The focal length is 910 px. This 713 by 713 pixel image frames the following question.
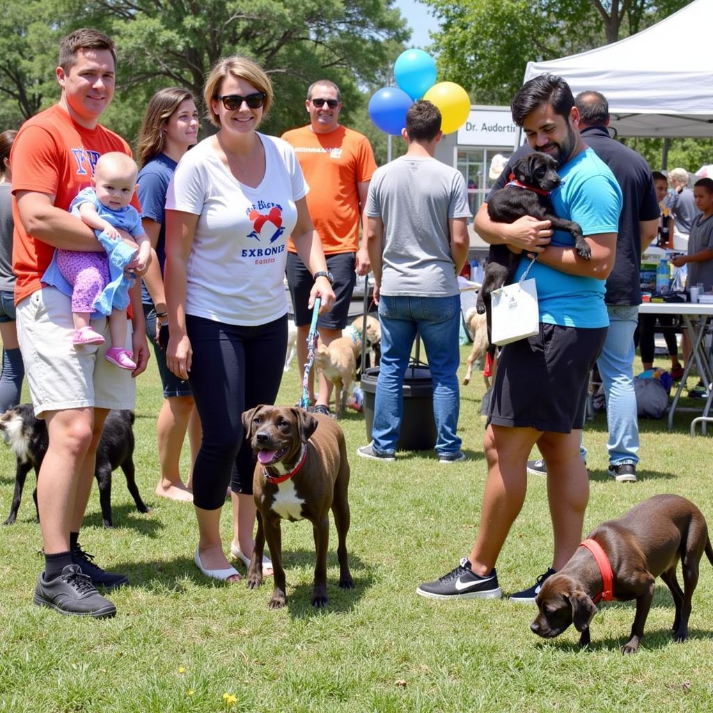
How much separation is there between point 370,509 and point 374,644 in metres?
2.04

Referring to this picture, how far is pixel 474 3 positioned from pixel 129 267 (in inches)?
1137

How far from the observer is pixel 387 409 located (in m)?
6.83

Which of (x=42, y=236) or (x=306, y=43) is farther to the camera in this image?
(x=306, y=43)

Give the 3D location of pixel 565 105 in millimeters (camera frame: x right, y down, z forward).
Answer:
(829, -995, 3596)

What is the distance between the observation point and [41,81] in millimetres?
43719

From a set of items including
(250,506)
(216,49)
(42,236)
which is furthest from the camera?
(216,49)

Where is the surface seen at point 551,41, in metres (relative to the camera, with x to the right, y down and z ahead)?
(7.57, -12.25, 35.28)

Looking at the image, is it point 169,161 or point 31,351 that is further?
point 169,161

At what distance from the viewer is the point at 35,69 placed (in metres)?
34.9

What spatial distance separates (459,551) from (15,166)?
2.83 metres

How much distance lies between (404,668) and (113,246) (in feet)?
6.53

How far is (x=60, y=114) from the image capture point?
3783 millimetres

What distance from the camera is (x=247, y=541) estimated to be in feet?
14.9

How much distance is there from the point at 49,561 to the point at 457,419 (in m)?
3.65

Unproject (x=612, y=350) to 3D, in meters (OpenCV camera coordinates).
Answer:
(1.83, -0.04, 6.48)

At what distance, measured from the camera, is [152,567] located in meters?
4.45

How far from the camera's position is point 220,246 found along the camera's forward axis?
390 centimetres

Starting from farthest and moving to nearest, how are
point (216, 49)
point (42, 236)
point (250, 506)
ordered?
point (216, 49) > point (250, 506) > point (42, 236)

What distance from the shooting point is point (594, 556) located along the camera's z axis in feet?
11.3

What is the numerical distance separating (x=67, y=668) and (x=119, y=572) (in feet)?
3.94

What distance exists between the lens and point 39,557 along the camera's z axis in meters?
4.57

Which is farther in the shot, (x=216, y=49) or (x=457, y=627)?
(x=216, y=49)
